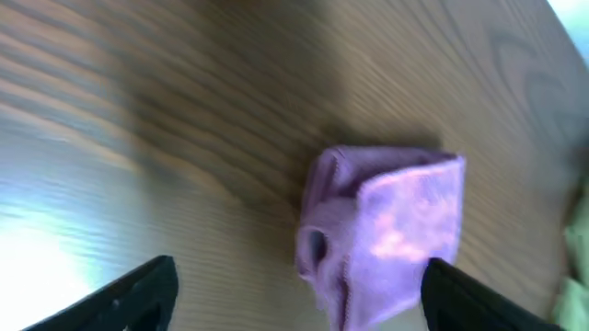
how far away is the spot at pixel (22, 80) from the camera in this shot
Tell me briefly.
Maybe 13.8 cm.
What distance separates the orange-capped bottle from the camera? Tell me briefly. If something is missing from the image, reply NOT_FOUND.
NOT_FOUND
